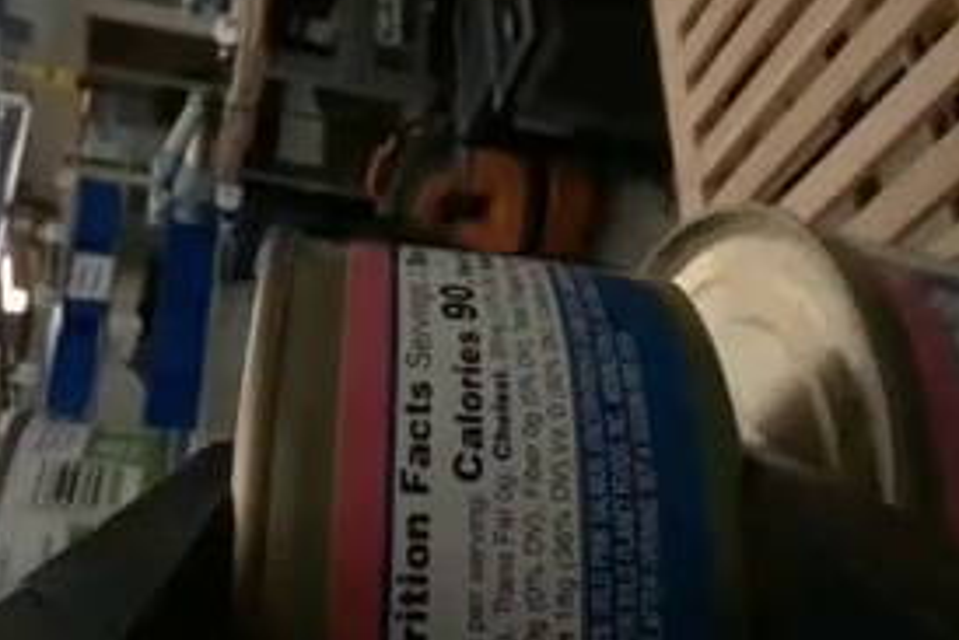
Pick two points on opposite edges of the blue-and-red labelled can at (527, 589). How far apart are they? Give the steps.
Physical size ≈ 3.9 cm
Endpoints: (238, 580), (742, 596)
Apparent size = sqrt((742 - 238)^2 + (596 - 580)^2) = 504 px
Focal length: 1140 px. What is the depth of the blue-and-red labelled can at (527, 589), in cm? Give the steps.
Depth = focal length * physical size / apparent size = 1140 * 3.9 / 504 = 8.8 cm
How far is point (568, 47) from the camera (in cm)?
214.4
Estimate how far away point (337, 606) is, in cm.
8.4
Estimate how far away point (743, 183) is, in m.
0.40
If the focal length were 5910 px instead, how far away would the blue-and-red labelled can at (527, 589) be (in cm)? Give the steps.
Depth = focal length * physical size / apparent size = 5910 * 3.9 / 504 = 45.7 cm
